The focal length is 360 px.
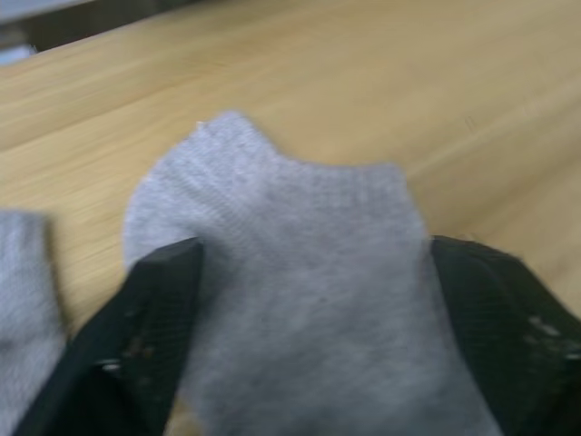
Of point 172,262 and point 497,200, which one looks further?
point 497,200

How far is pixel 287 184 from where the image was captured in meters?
0.10

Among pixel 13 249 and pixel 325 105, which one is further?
pixel 325 105

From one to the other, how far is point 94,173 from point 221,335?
0.07 metres

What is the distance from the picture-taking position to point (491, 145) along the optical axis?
0.13 meters

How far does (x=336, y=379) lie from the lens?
83 millimetres

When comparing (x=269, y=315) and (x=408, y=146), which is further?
(x=408, y=146)

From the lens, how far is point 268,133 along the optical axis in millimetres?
131

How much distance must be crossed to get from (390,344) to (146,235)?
0.231ft

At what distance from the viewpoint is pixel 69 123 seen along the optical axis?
0.13m

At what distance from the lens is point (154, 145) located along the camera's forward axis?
0.414ft

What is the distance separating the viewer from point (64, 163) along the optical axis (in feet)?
0.39

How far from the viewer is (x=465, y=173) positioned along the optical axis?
12.5 cm

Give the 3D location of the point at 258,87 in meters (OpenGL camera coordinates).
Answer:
(-0.012, 0.050, -0.138)

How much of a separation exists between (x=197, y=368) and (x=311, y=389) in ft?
0.09

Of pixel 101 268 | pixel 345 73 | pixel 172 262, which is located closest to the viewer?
pixel 172 262

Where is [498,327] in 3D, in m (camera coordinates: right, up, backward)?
(0.041, -0.022, -0.069)

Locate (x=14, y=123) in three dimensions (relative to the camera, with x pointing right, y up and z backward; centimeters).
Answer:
(-9.9, 3.3, -12.6)

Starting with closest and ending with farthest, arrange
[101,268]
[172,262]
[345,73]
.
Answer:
[172,262]
[101,268]
[345,73]

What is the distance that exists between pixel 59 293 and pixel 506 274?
0.363ft

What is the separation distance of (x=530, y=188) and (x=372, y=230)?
6.8cm

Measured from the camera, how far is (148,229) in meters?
0.10
